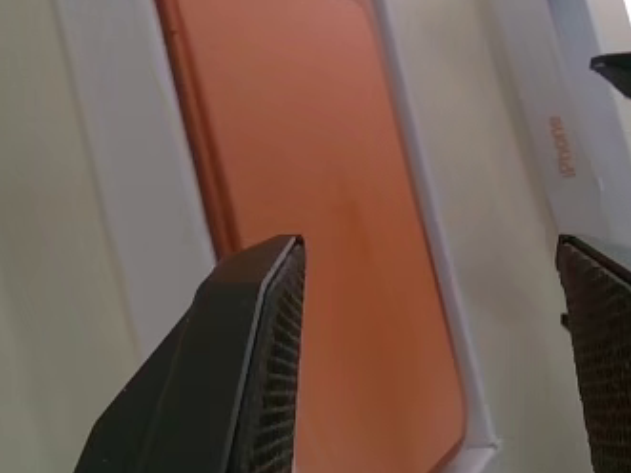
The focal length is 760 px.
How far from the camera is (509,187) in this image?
336 mm

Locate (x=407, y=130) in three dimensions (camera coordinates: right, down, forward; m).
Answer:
(0.025, -0.029, 0.202)

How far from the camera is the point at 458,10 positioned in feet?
1.099

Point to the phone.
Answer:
(305, 117)

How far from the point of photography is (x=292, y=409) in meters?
0.091

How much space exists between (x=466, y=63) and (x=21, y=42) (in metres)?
0.230

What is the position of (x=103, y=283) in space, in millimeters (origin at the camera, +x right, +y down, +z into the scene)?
(-39, 8, 141)

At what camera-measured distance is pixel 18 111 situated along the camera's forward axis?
0.442ft

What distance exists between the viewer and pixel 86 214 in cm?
14.1

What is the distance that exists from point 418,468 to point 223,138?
0.292ft

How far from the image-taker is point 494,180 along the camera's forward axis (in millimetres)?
323

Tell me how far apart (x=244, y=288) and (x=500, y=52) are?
321 mm

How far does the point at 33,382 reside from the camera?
0.418 ft

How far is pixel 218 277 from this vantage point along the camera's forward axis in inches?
3.26
